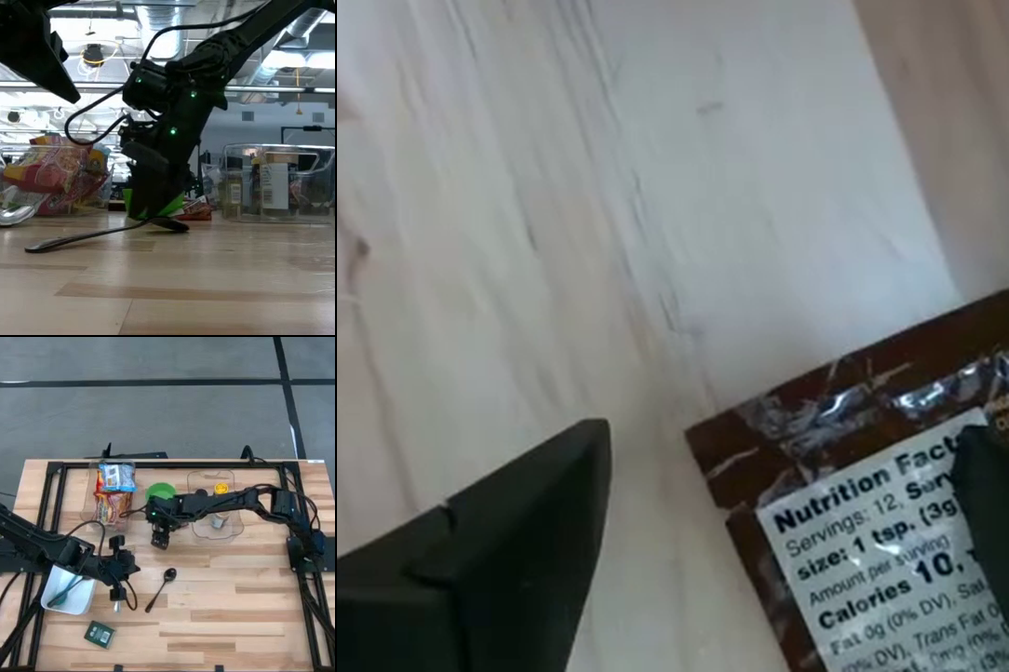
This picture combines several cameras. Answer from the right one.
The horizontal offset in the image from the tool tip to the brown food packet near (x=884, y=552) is 0.013 meters to the right.
